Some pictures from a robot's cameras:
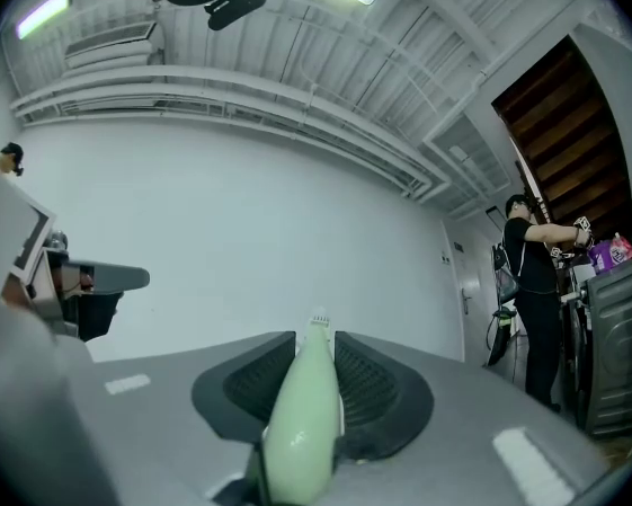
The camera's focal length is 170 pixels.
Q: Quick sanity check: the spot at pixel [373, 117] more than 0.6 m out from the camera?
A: yep
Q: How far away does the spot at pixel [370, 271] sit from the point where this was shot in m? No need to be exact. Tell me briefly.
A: It's 1.2 m away.
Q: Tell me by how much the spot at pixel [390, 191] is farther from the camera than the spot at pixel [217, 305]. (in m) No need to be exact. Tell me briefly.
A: The gap is 1.0 m.
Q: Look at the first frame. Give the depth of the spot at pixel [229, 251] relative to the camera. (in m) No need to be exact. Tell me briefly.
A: Estimated at 0.9 m.
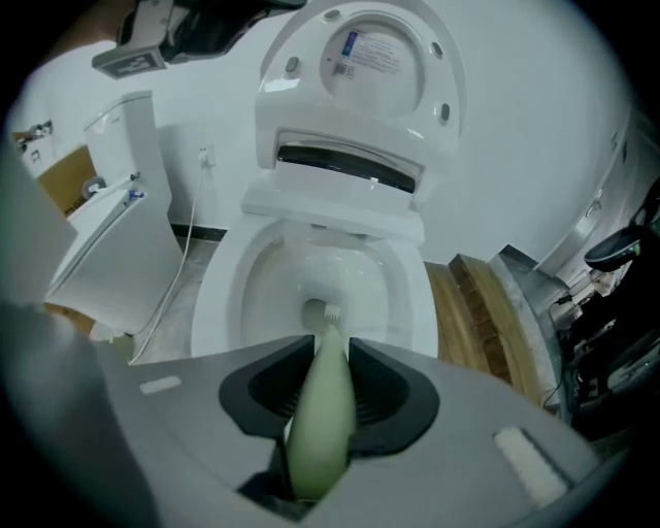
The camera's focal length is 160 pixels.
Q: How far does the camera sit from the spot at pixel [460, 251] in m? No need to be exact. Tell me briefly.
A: It's about 0.7 m away.
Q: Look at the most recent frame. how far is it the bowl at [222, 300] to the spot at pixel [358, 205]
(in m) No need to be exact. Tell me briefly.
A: About 0.3 m apart.
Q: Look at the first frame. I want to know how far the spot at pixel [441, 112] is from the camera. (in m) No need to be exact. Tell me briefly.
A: Looks like 1.1 m.
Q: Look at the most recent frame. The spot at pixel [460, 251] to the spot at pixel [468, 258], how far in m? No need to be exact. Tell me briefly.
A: approx 0.1 m
